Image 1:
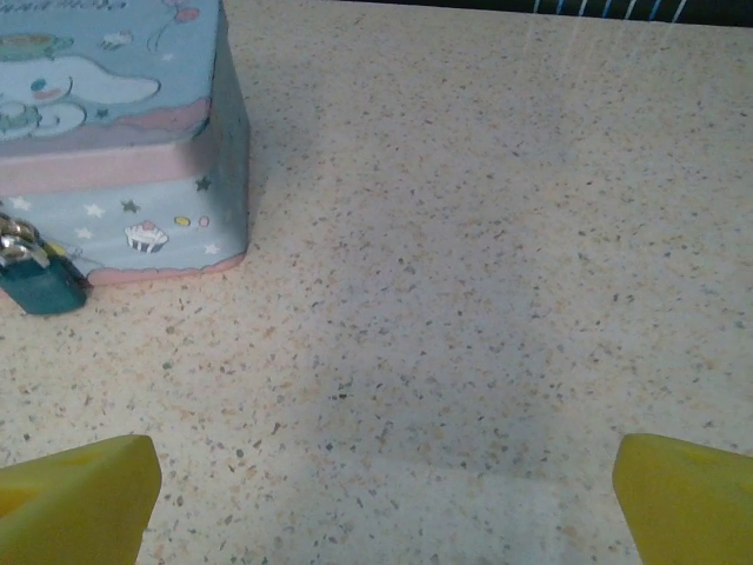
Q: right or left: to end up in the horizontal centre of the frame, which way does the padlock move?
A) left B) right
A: B) right
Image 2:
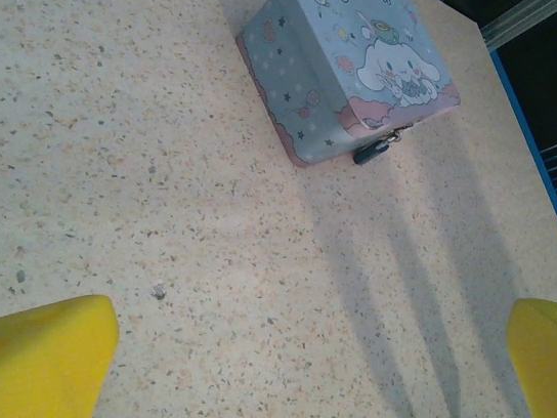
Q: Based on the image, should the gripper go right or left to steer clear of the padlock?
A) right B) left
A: B) left
